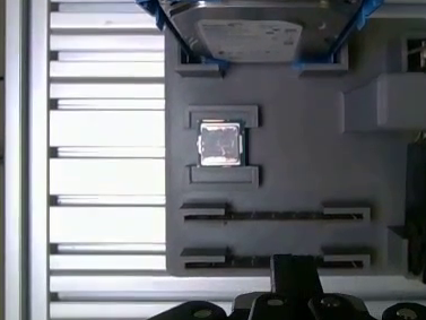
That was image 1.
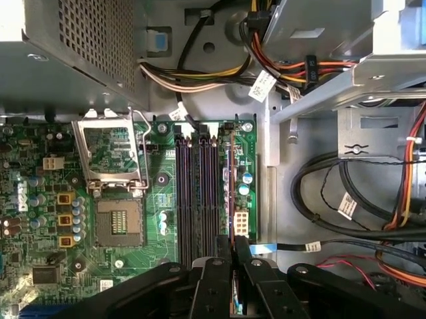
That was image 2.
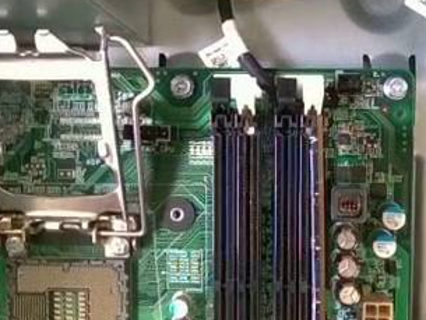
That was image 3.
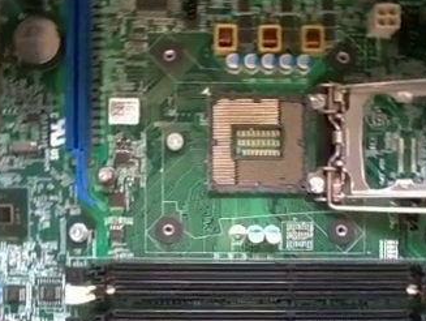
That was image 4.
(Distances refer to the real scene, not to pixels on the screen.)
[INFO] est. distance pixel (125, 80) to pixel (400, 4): 12.4 centimetres
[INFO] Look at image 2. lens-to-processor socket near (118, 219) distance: 22.6 centimetres
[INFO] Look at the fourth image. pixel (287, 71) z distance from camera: 22.5 centimetres
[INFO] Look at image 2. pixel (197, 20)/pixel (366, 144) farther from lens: Pixel (197, 20)
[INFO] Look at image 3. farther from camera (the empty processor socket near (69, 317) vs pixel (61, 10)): The empty processor socket near (69, 317)
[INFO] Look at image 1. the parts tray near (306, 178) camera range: 35.3 centimetres
